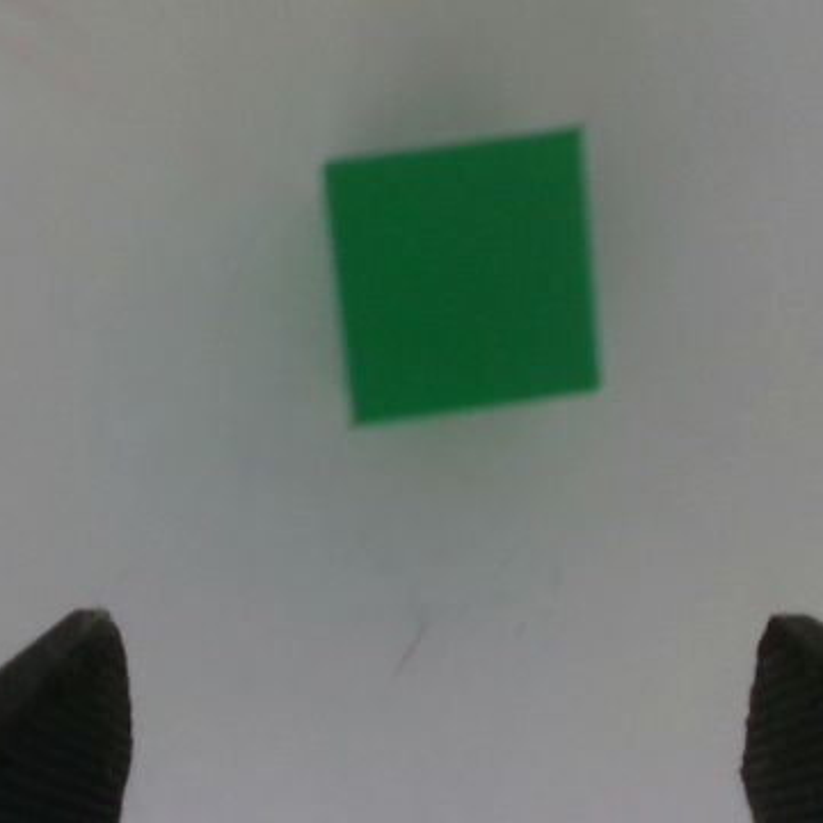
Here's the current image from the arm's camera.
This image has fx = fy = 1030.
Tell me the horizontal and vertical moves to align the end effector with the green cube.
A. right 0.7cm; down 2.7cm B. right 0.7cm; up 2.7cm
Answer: B
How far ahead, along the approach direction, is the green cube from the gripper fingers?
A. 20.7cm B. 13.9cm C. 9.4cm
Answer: C
